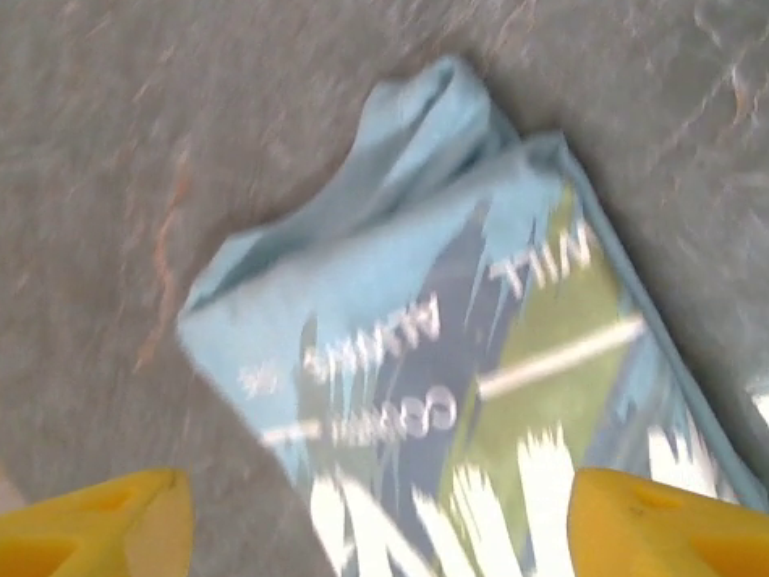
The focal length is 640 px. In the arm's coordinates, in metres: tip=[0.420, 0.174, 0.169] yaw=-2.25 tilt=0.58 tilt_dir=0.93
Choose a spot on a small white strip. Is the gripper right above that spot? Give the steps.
Small white strip: pixel (577, 352)
Going straight down, the gripper lands at: (632, 189)
Error right in the image ≈ -0.002 m
Error up in the image ≈ -0.048 m
Image right, in the arm's axes = (cos(yaw), sin(yaw)) = (cos(-2.25), sin(-2.25)) = (-0.628, -0.778)
Image up, in the arm's axes = (-sin(yaw), cos(yaw)) = (0.778, -0.628)
Move = error right * image right + error up * image up = -0.002 * (-0.628, -0.778) + (-0.048) * (0.778, -0.628) = (-0.036, 0.032) m
New position = tip + move = (0.420, 0.174) + (-0.036, 0.032) = (0.384, 0.206) m
Distance to move = sqrt((-0.036)^2 + 0.032^2) = 0.048 m
Lined up (within 0.02 m)? 0.048 >= 0.02, so no
